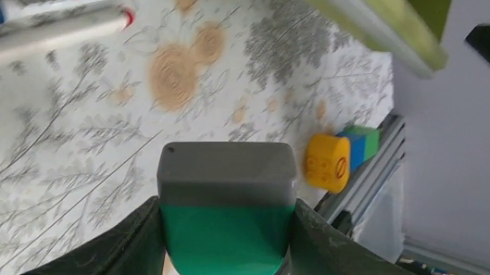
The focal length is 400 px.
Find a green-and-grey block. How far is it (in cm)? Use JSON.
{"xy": [226, 243], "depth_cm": 13.1}
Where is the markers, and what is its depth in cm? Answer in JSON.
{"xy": [4, 12], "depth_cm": 18.1}
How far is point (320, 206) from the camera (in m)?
0.49
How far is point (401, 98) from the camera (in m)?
0.64
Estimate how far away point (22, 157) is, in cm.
20.9
